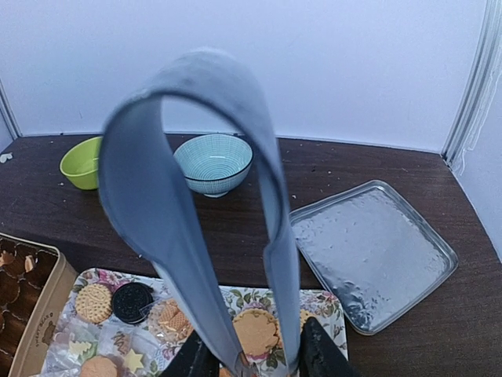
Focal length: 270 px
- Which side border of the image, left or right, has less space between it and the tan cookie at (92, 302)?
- left
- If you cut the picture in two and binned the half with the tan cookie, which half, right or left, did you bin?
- left
